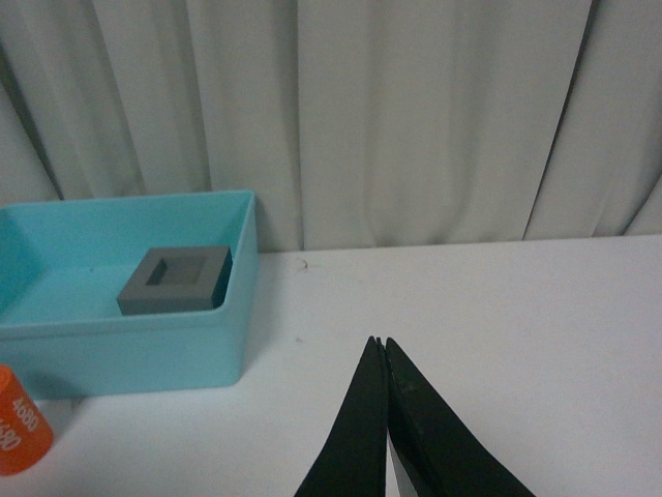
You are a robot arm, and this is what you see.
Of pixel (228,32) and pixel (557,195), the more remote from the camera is pixel (557,195).
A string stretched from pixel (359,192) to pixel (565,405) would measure 32.5 cm.
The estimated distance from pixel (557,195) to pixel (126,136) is 55.8 cm.
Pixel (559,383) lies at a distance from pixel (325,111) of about 37.3 cm.
